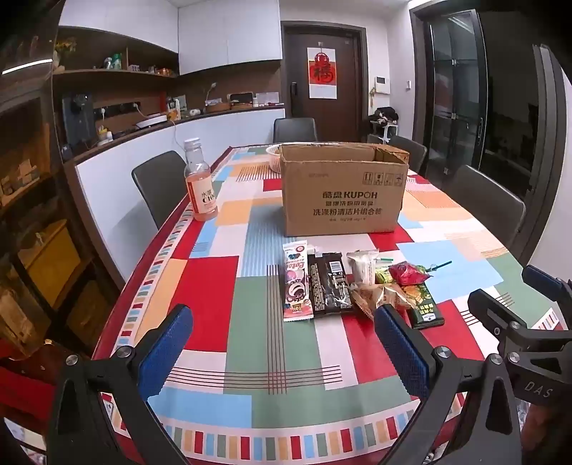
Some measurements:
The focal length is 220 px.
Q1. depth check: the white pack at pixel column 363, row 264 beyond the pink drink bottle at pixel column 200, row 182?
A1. nope

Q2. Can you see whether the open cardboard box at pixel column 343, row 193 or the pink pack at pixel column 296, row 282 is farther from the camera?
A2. open cardboard box

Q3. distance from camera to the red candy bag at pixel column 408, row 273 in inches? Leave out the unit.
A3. 11.2

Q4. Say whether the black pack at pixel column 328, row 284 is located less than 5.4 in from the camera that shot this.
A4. nope

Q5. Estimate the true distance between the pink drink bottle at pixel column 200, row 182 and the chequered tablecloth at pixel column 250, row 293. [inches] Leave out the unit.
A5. 11.4

